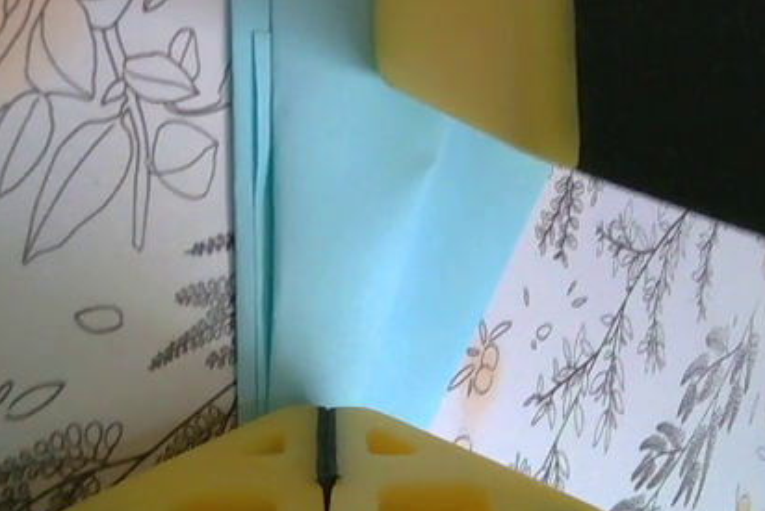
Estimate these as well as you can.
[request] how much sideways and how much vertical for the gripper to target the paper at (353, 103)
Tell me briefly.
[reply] Move 0.1 in right and 1.5 in up.
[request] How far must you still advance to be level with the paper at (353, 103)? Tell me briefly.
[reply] Something like 1.0 in.
